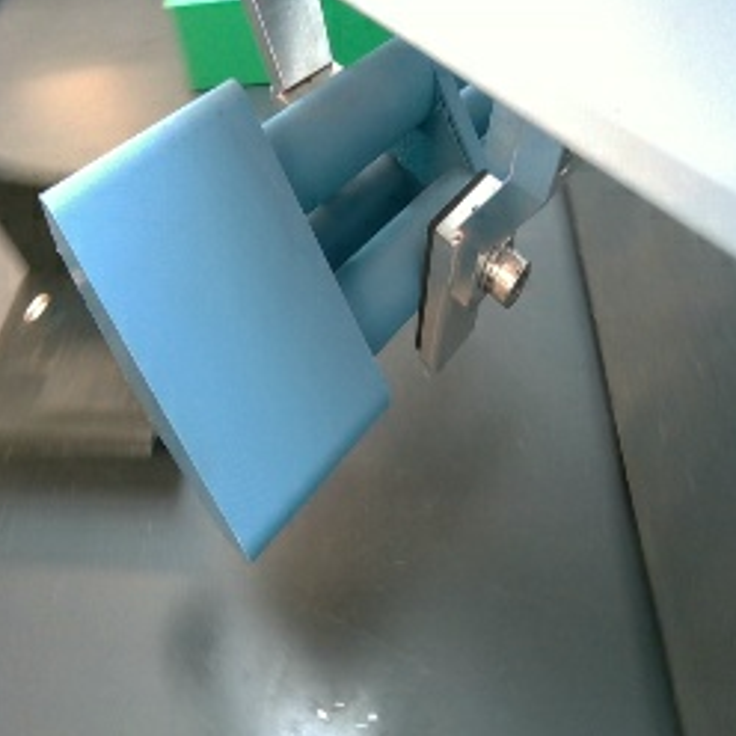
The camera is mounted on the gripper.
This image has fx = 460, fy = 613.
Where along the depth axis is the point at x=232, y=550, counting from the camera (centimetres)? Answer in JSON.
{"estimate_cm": 20.5}

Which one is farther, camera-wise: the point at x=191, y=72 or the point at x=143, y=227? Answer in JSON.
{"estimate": "point at x=191, y=72"}

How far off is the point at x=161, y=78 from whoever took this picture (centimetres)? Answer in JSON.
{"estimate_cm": 36.5}

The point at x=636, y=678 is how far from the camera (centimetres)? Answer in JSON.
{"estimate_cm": 18.1}

